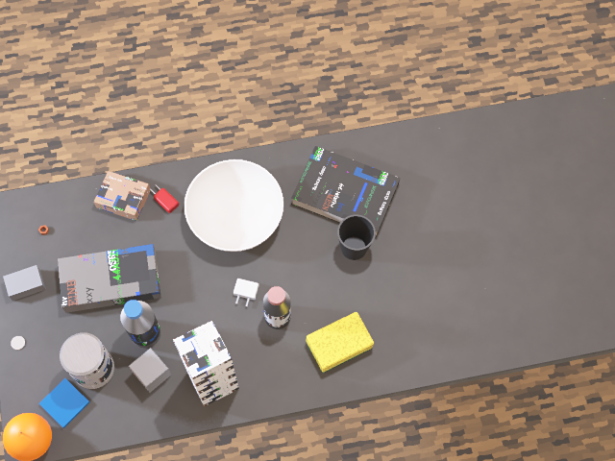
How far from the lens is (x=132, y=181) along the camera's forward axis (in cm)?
183.9

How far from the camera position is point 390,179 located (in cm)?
184.8

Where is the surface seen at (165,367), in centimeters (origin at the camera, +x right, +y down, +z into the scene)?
(-24.5, 23.7, 169.0)

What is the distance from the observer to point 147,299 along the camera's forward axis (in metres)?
1.78

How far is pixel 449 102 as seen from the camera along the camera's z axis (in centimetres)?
297.7

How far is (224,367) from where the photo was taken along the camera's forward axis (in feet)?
5.08

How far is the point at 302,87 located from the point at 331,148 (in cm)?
112.3

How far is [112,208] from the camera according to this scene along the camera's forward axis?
1823 millimetres

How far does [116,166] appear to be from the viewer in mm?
2885

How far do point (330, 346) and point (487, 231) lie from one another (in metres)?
0.38

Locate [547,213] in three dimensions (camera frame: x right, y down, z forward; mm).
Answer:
(456, -32, 1858)

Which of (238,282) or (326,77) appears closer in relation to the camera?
(238,282)

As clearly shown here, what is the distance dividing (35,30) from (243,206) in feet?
4.99

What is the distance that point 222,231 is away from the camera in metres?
1.83

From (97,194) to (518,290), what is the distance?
80.2 cm

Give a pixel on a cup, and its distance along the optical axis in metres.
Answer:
[356, 236], 1.830 metres

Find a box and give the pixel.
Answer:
(122, 195)

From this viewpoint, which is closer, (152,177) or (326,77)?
(152,177)

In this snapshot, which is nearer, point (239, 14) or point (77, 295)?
point (77, 295)
